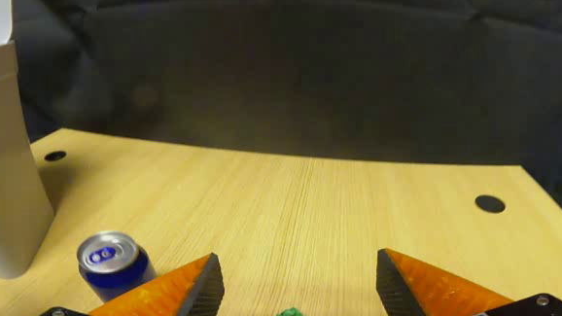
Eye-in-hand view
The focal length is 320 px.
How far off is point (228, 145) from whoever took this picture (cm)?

57.3

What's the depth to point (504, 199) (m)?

0.409

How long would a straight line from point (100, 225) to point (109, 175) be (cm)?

14.4

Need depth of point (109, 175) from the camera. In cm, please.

47.8

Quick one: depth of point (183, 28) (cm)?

44.7

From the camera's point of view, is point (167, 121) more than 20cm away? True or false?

True.

